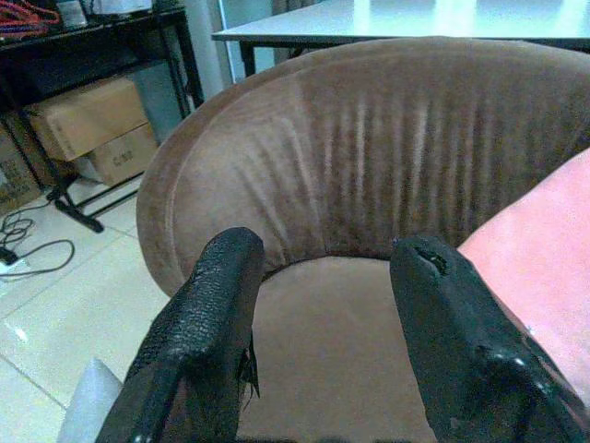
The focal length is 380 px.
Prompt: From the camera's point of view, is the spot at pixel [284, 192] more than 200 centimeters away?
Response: No

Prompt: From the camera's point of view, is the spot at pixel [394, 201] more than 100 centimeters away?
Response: No

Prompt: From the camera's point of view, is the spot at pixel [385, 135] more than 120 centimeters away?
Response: No

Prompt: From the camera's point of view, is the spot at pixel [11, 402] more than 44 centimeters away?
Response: Yes

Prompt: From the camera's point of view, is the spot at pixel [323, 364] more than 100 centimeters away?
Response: No

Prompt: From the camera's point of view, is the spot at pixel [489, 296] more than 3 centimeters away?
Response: Yes

